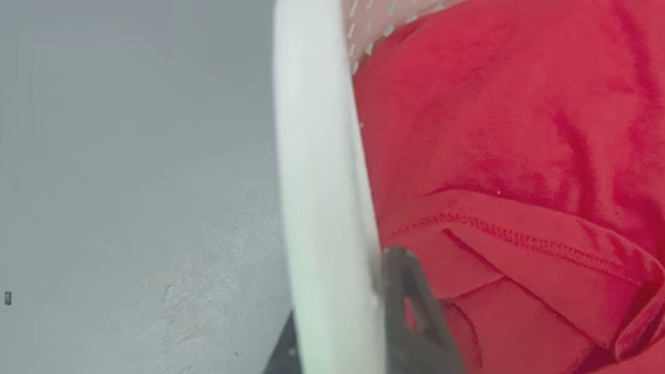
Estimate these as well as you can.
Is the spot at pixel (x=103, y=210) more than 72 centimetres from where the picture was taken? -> No.
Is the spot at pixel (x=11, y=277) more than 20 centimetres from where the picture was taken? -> Yes.
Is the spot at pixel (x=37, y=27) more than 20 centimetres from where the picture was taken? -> Yes.
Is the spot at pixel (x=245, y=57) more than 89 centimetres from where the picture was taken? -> No.
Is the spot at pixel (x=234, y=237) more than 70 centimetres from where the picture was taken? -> No.
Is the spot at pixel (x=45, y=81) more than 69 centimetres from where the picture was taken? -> No.
